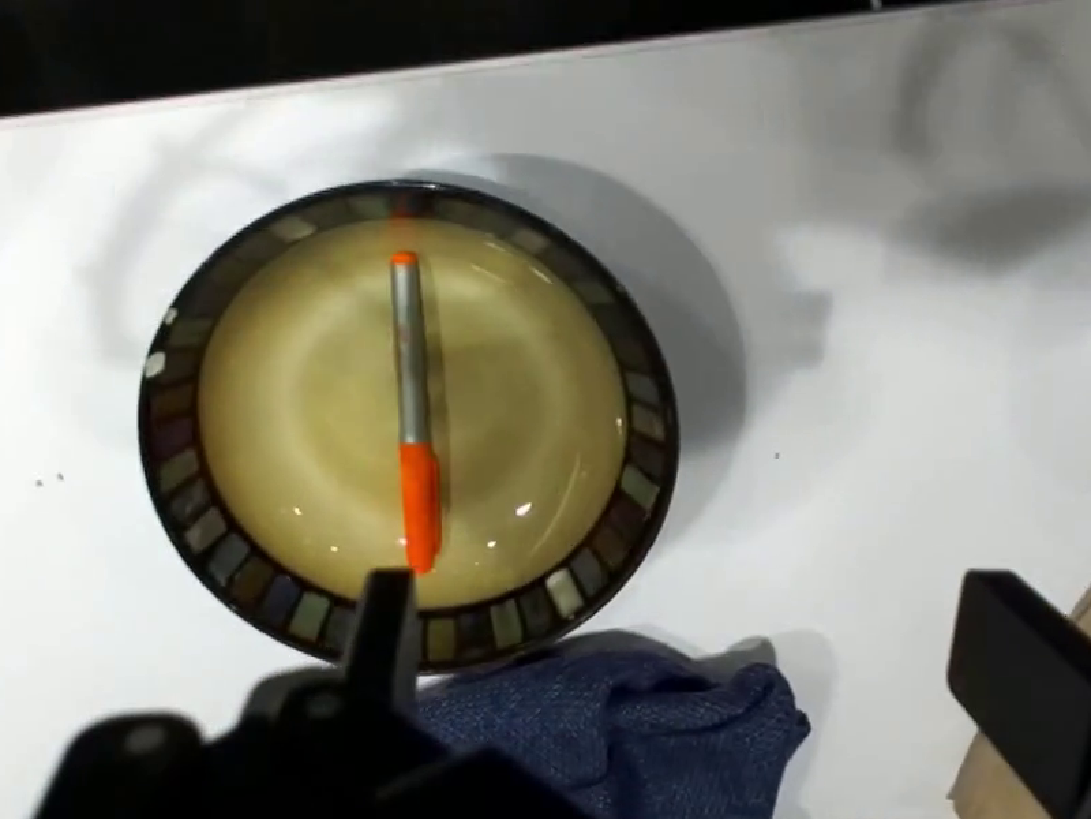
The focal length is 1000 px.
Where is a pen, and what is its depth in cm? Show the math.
Location: (413, 369)
Endpoints: (410, 251), (424, 573)
Apparent size = √((424 - 410)² + (573 - 251)²) = 322 px
True size ≈ 13.8 cm
Distance = focal length × true size / apparent size = 1000 × 13.8 / 322 = 42.9 cm
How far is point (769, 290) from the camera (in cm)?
40.1
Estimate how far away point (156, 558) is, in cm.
45.4
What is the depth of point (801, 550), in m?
0.459
